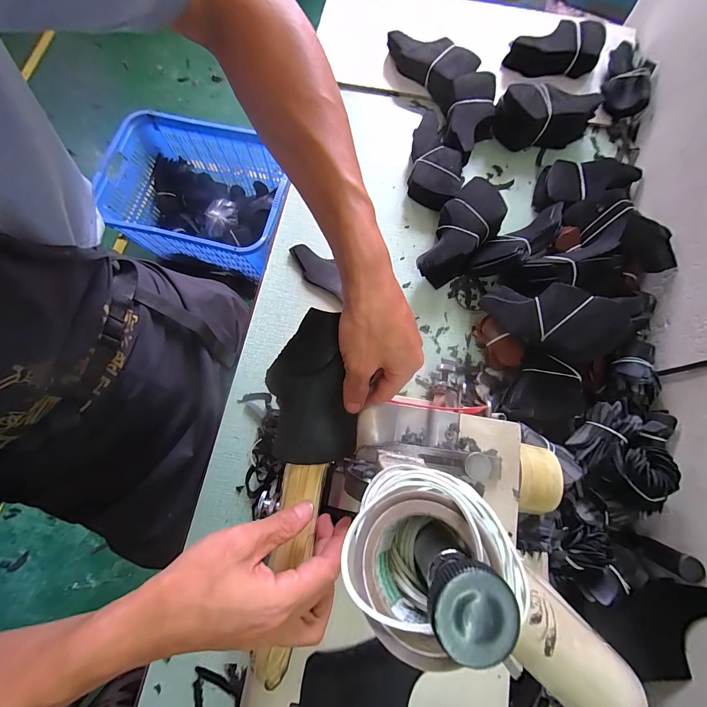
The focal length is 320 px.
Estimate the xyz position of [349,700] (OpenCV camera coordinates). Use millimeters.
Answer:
(-3, 277, 255)

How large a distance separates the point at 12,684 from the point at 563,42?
3.087ft

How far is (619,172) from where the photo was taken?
19.68 inches

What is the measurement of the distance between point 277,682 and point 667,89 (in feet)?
2.953

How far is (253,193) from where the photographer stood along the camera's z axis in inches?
51.67

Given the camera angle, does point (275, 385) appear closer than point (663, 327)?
Yes

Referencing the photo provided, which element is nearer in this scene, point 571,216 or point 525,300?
point 525,300

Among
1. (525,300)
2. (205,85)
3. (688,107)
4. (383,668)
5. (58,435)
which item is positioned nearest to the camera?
(383,668)

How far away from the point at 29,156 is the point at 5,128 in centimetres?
1.9

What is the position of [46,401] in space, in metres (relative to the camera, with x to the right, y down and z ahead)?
(-0.274, 0.043, 0.286)

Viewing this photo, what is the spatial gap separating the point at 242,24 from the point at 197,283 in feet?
1.023

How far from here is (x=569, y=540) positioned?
1.151 feet

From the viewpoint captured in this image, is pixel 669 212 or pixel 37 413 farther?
pixel 669 212

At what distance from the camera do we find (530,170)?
53.2 cm

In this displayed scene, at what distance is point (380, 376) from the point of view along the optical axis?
28.8cm

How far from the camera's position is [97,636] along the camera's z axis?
0.181 metres

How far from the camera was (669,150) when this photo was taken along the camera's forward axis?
477mm

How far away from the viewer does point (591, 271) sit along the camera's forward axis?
411 millimetres

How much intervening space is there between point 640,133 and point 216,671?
1.002 m

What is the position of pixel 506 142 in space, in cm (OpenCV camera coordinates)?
(25.8, -35.5, 53.8)

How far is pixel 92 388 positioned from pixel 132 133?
1.238m

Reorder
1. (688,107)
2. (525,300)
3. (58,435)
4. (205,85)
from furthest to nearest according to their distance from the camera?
(205,85), (688,107), (525,300), (58,435)

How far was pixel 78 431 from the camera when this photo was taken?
0.320 metres
